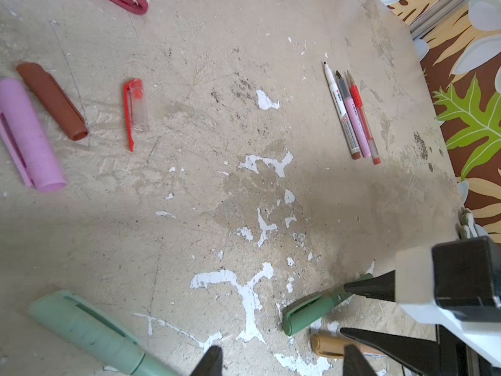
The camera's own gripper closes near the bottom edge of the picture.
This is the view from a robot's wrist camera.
- TCP to the brown cap @ (40,81), side/vertical/depth components? A rough figure will do. Spell it out.
- one hundred thirty-six millimetres to the left, eighty-four millimetres up and one hundred millimetres forward
- TCP to the pink cap @ (12,109), side/vertical/depth components? A rough figure will do. Spell it out.
- one hundred forty-two millimetres to the left, seventy-two millimetres up and eighty-two millimetres forward
- If the hand keeps moving straight where it points, how far until the fingertips are level with the pale green pen @ (61,310)? A rough figure will do. Spell it out.
- thirty-two millimetres
- The gripper must shift which way to line up with the pale green pen @ (61,310), left or right?
- left
